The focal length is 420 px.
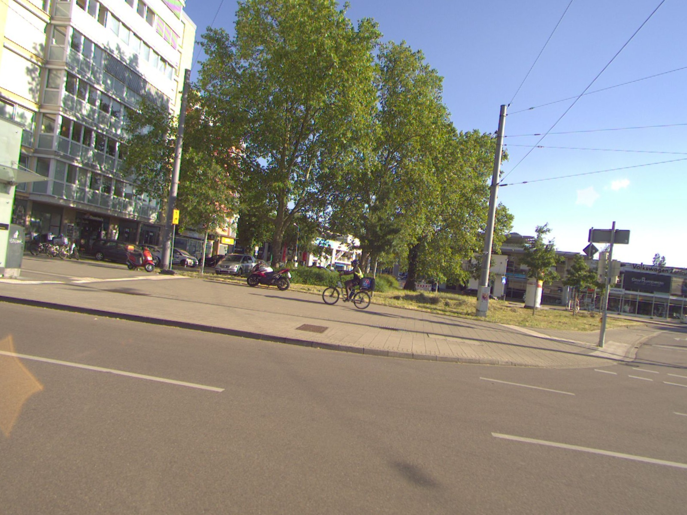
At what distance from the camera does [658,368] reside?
11.5 meters

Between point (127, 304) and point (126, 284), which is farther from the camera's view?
point (126, 284)

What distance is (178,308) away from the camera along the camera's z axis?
35.6 feet

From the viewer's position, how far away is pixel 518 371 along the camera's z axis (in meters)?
8.45

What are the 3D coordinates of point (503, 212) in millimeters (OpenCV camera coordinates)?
(16700, -4499, 43430)

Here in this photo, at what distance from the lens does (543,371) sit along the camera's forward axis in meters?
8.87

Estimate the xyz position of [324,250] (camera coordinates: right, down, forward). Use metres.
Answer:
(-1.69, -0.60, 39.79)

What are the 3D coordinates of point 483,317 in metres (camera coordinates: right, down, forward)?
(6.47, 2.67, 19.22)

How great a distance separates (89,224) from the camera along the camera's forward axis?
34332 mm

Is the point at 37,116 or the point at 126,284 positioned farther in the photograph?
the point at 37,116

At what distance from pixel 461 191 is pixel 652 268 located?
3981 centimetres

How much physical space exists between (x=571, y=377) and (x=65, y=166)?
31363 millimetres

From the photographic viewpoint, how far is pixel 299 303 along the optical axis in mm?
15867

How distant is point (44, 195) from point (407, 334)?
2667 cm

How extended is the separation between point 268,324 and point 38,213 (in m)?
26.5

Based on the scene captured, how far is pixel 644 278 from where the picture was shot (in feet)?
190

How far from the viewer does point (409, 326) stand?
44.1 ft

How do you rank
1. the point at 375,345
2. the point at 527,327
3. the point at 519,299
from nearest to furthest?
the point at 375,345 → the point at 527,327 → the point at 519,299

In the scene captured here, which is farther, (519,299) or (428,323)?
(519,299)

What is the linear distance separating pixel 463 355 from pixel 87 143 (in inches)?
1264

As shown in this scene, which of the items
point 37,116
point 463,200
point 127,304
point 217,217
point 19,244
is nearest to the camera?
point 127,304

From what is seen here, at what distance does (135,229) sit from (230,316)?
31908 millimetres

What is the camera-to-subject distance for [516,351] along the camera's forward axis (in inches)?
445
